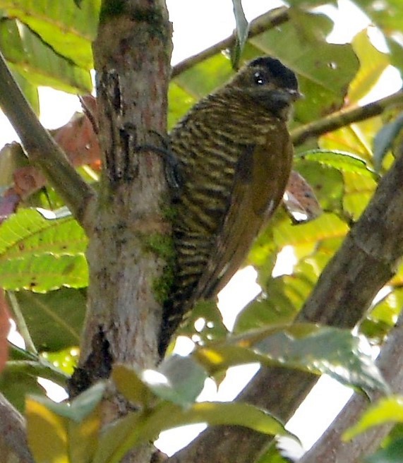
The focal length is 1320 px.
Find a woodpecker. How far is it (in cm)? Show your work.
Location: (227, 179)
Opposite edges: (161, 355), (267, 56)
Apparent size = √((267 − 161)² + (355 − 56)²) = 317 px
True size ≈ 15.5 cm
Depth = focal length × true size / apparent size = 1320 × 15.5 / 317 = 64.5 cm
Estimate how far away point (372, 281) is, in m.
0.440
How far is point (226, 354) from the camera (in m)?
0.375
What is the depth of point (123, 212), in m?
0.487
